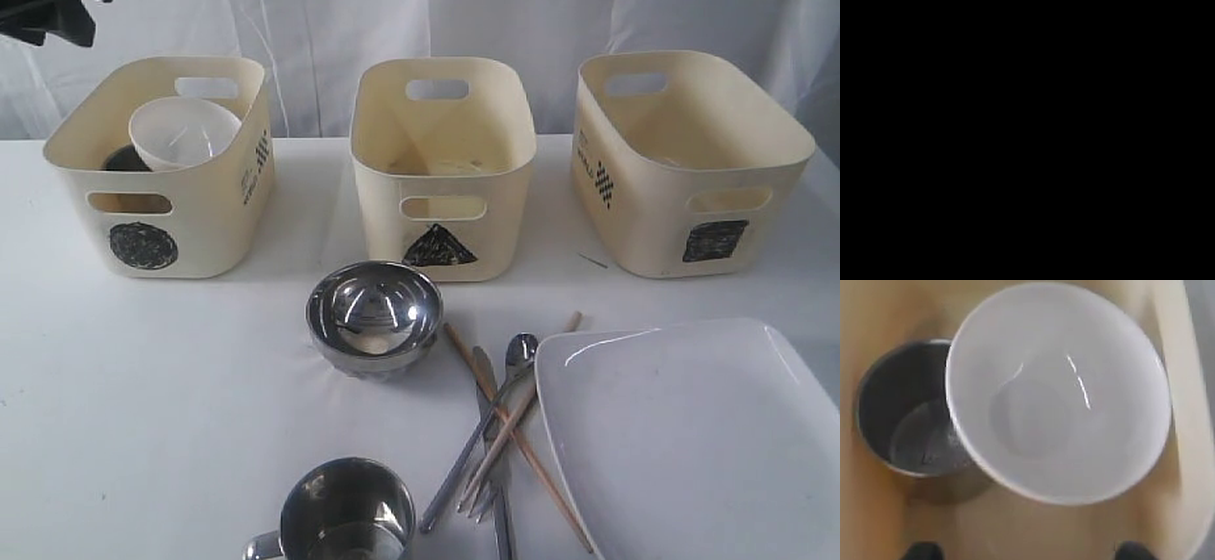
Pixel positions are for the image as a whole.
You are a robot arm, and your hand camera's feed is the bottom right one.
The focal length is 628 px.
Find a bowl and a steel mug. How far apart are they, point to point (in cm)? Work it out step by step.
Bowl: pixel (1058, 391), depth ≈ 32.4 cm
Steel mug: pixel (911, 416), depth ≈ 41.4 cm
Offset in the image plane ≈ 9.3 cm
Depth offset = 41.4 - 32.4 = 9.0 cm
Straight-line distance = √(offset in the image plane² + depth offset²) = √(9.3² + 9.0²) = 12.9 cm
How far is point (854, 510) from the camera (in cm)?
30.3
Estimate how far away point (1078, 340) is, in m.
0.323
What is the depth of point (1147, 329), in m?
0.339
